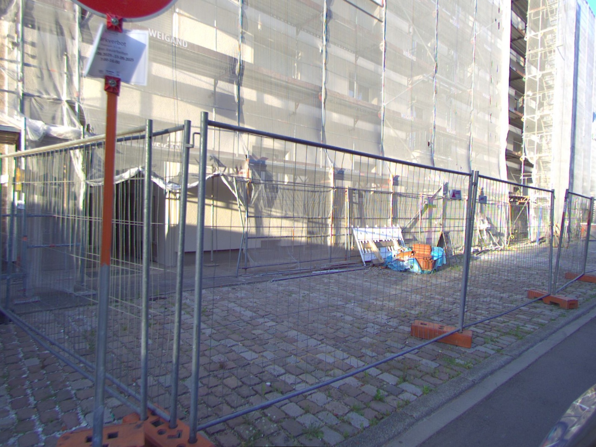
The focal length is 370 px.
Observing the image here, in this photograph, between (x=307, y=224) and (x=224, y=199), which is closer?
(x=224, y=199)

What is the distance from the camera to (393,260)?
9591 millimetres

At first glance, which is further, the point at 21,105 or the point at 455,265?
the point at 455,265

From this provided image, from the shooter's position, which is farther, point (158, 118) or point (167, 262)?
point (167, 262)

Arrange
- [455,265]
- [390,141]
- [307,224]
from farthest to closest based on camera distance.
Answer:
[390,141], [307,224], [455,265]

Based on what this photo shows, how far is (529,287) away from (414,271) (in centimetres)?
235

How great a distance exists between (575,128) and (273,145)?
2327cm

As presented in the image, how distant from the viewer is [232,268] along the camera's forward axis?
8381 mm

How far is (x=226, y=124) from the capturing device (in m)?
2.19

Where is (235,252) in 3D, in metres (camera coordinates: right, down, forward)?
(-1.66, 0.74, 9.81)

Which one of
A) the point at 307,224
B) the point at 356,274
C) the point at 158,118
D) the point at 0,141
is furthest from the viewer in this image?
the point at 307,224

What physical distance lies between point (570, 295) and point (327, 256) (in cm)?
499

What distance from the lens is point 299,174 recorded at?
10.4m

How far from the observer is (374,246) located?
9995 millimetres

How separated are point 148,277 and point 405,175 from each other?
27.7ft

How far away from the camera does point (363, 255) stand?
972 centimetres

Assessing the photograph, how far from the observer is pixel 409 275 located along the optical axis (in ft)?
28.4

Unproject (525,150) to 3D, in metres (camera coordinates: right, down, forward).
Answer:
(14.09, -4.37, 23.27)

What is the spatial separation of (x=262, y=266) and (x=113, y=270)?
3.15m

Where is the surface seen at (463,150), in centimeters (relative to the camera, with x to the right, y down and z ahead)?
(786, -334, 1780)

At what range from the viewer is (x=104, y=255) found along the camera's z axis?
9.95 metres

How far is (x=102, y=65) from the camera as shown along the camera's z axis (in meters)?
1.47

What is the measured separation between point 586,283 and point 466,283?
2.99 metres
